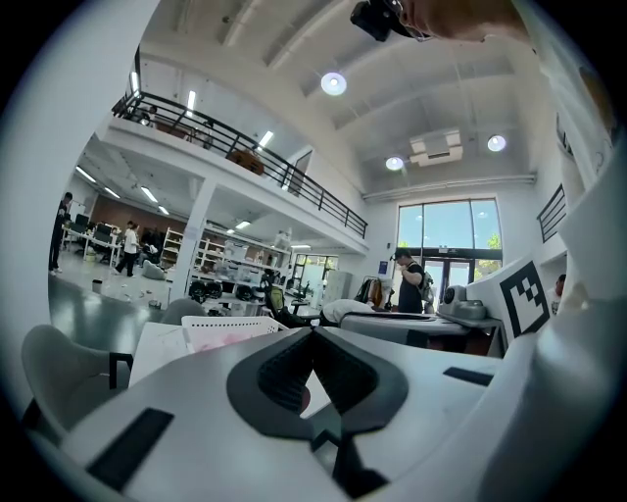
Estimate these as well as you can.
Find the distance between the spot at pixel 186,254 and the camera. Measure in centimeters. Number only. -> 200.7
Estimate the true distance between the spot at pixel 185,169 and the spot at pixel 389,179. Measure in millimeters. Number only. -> 6578
